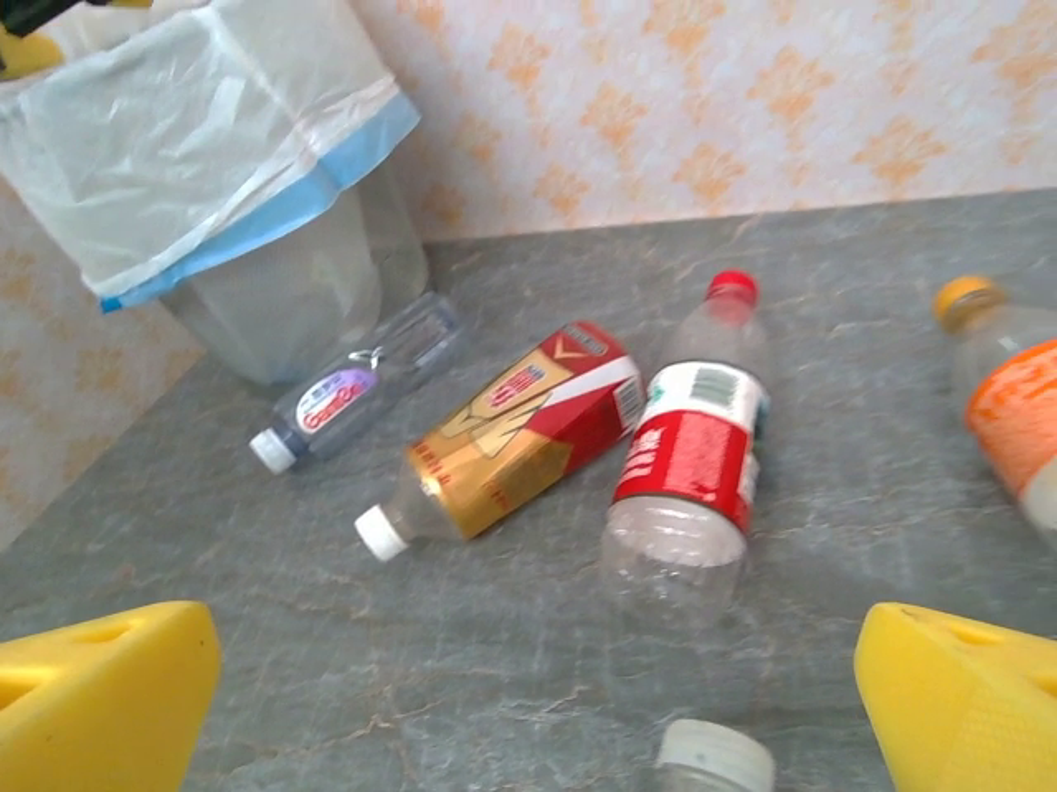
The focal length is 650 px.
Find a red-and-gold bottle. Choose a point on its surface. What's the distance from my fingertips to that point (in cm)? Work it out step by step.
Where the fingertips would meet: at (537, 633), depth: about 9.3 cm
Red-and-gold bottle: at (504, 429), depth: about 35.7 cm
Forward = object depth - fingertip depth = 35.7 - 9.3 = 26.4 cm
Right of the fingertips: about -1.7 cm
Down from the fingertips: about -1.4 cm
Distance = sqrt(forward^2 + right^2 + down^2) = sqrt(26.4^2 + (-1.7)^2 + (-1.4)^2) = 26.5 cm
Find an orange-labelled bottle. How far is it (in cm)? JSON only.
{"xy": [1011, 396], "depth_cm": 26.8}
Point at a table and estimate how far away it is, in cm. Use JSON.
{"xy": [413, 652], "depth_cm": 34.3}
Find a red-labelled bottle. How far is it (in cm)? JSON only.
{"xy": [694, 449], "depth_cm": 30.6}
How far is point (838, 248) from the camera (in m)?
0.474
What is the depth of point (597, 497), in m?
0.378
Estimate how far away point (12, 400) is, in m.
0.620
